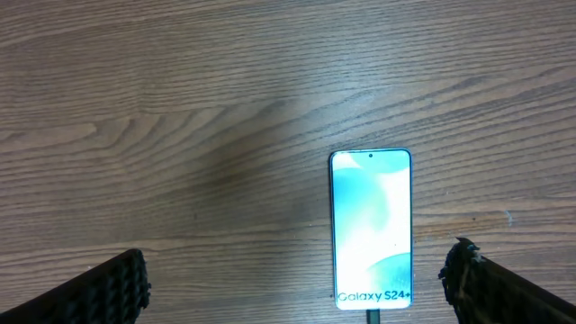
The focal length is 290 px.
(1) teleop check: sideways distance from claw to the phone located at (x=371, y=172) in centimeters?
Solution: To line the gripper up with the phone located at (x=371, y=172), it needs to move 7.7 cm right.
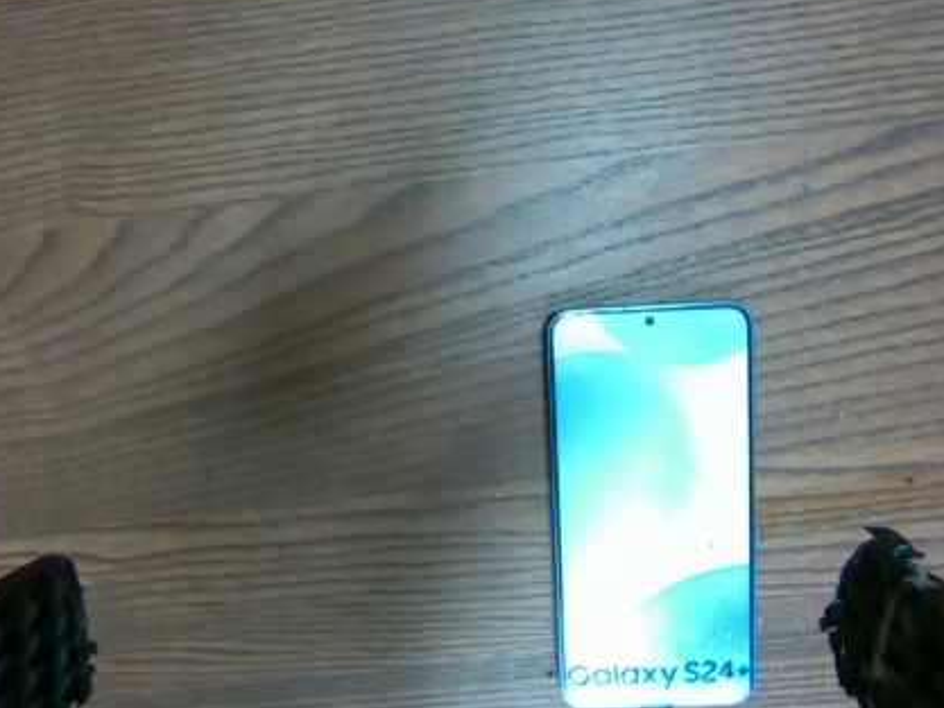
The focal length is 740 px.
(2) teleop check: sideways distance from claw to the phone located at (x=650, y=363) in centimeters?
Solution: To line the gripper up with the phone located at (x=650, y=363), it needs to move 7.7 cm right.
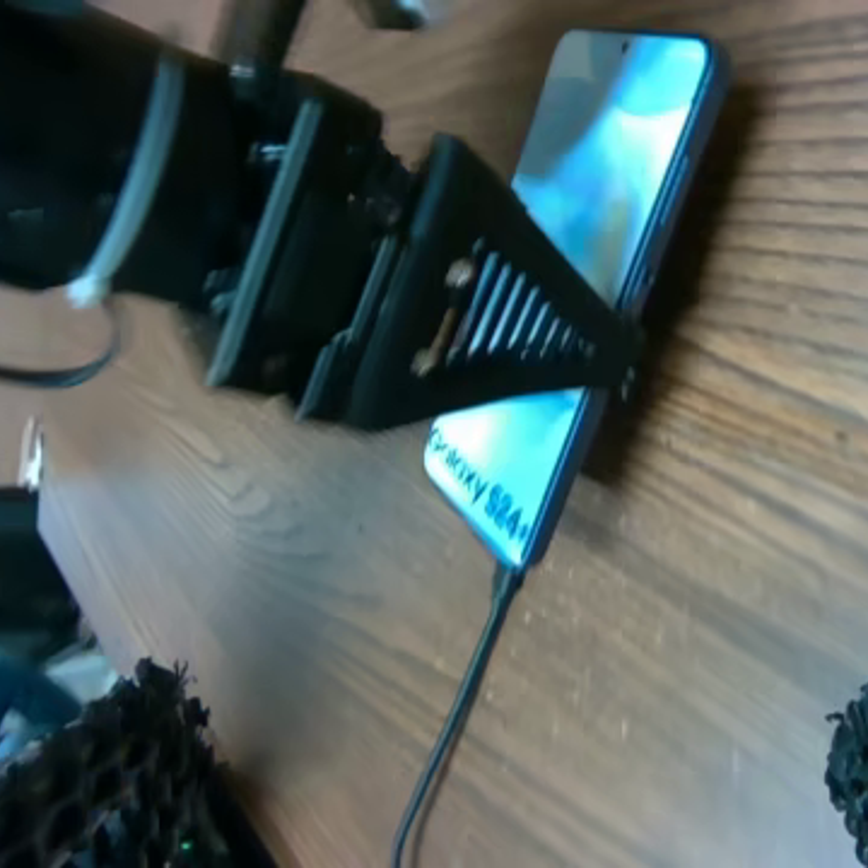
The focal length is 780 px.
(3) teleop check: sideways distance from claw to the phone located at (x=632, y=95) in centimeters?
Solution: To line the gripper up with the phone located at (x=632, y=95), it needs to move 2.5 cm right.
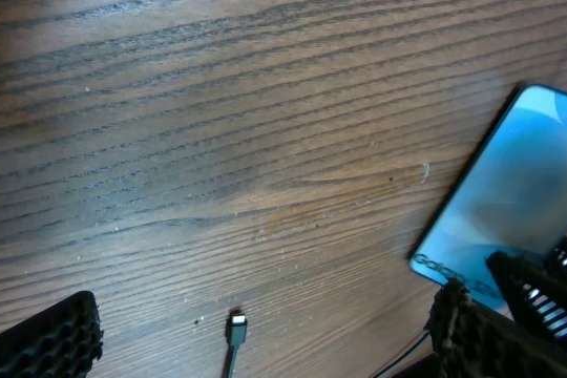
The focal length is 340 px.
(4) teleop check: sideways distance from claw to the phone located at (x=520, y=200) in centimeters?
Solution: To line the gripper up with the phone located at (x=520, y=200), it needs to move 18.6 cm right.
